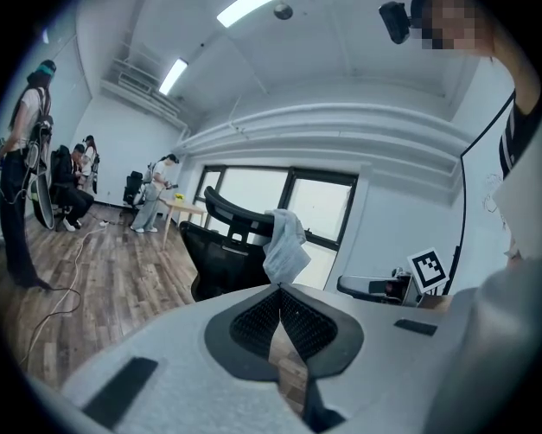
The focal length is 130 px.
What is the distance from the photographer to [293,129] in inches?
50.23

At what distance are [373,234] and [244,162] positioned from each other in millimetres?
2215

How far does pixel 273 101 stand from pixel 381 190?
2.068 metres

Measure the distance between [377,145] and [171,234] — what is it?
361.4 centimetres

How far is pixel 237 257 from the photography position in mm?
473

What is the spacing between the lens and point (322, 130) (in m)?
1.127

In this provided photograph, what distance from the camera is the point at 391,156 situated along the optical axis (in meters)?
0.969

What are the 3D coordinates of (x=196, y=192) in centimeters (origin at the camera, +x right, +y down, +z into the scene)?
(-195.6, -65.2, 316.5)

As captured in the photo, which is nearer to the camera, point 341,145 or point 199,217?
point 341,145

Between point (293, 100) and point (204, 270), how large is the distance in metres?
2.283

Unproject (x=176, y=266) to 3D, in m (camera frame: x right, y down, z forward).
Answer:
(-1.244, 0.649, 1.453)

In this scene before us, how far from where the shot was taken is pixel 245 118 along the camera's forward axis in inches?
53.01

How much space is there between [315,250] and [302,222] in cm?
39.2

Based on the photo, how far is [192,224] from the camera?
1.469ft

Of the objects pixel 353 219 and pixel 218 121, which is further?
pixel 218 121

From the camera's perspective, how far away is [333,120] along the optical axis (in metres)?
0.985

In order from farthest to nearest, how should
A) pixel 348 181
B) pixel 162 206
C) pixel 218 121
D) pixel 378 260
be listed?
1. pixel 162 206
2. pixel 218 121
3. pixel 348 181
4. pixel 378 260

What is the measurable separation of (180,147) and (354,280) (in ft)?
13.145

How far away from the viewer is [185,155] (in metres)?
3.171

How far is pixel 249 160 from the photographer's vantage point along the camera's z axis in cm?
205.3

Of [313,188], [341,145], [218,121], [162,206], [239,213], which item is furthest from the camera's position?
[162,206]

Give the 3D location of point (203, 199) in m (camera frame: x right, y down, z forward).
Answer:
(-1.651, -0.437, 2.999)

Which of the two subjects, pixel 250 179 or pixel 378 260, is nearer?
pixel 378 260
